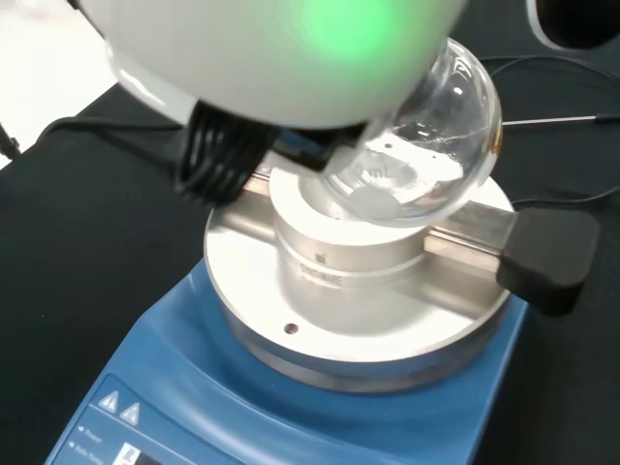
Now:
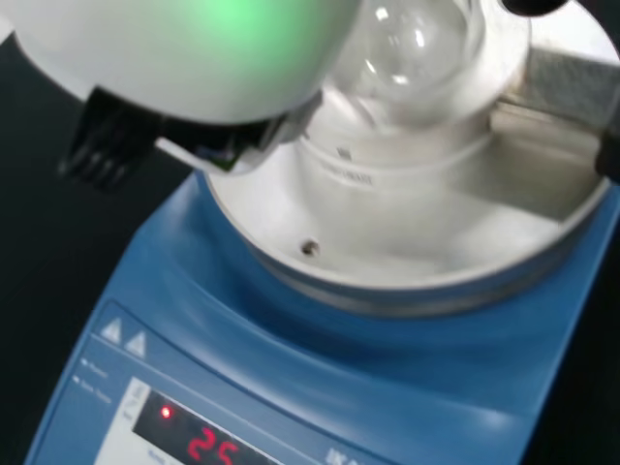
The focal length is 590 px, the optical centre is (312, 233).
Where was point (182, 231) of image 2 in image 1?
[178, 320]
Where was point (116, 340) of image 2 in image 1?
[112, 410]
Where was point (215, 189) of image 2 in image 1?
[215, 279]
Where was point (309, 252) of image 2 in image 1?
[290, 332]
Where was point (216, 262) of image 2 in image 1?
[206, 346]
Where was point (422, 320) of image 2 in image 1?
[373, 397]
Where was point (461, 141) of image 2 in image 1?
[405, 256]
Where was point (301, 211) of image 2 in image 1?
[284, 302]
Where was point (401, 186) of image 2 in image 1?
[361, 287]
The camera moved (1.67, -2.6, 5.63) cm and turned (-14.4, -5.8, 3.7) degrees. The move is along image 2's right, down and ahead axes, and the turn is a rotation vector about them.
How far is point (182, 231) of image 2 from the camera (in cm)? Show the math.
In image 1: (178, 320)
Lens distortion: small
Corrected for the turn = (178, 320) rotated by (14.4, 5.8, -3.7) degrees = (242, 177)
Disparity in x = 242 - 182 = 60 px
Pixels from centre = 242 - 312 = -70 px
Depth = (focal length * move right - pixels from centre * move ahead) / disparity = (590 * 1.67 - (-70) * 5.63) / 60 = (985.3 - (-394.1)) / 60 = 1379.4 / 60 = 23.0 cm
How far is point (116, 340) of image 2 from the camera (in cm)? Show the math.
In image 1: (112, 410)
Lens distortion: small
Corrected for the turn = (112, 410) rotated by (14.4, 5.8, -3.7) degrees = (190, 264)
Disparity in y = 264 - 340 = -76 px
Pixels from centre = 264 - 233 = 31 px
Depth = (focal length * move down - pixels from centre * move ahead) / disparity = (590 * (-2.6) - 31 * 5.63) / (-76) = (-1534 - 174.53) / (-76) = -1708.53 / (-76) = 22.5 cm
